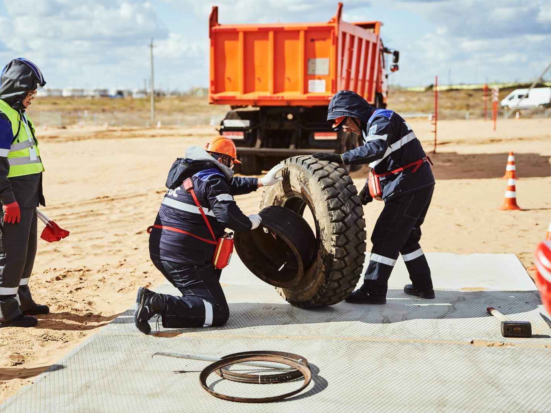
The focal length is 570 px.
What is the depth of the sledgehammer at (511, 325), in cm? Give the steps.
Edges: (487, 311), (531, 329)
Actual size across the line of sight ≈ 35.2 cm
Size in pixels = √((531 - 487)² + (329 - 311)²) = 48 px
Depth = focal length · actual size / size in pixels = 570 · 35.2 / 48 = 418.0 cm
